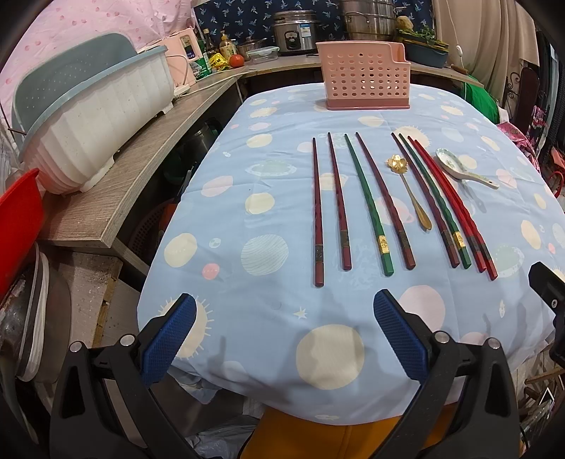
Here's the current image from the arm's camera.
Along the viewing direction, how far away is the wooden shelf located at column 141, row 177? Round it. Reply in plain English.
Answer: About 24 cm from the camera.
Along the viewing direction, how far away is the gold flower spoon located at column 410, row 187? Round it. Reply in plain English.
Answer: About 22 cm from the camera.
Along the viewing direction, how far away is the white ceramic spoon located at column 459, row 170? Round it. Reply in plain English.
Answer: About 22 cm from the camera.
